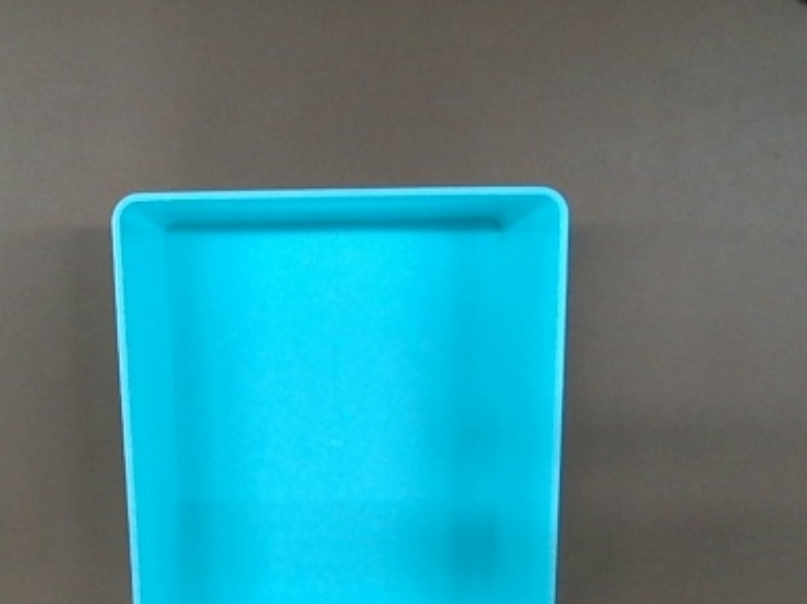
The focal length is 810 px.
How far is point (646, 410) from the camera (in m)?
0.530
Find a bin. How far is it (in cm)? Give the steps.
Pixel: (342, 200)
Opposite edges: (126, 473), (559, 465)
Size in pixels = √((559 - 126)² + (473 - 465)²) = 433 px
Real size ≈ 24.3 cm
Distance from the camera = focal length × real size / size in pixels = 810 × 24.3 / 433 = 45.5 cm
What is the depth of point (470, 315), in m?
0.522
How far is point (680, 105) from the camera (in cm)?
50.1
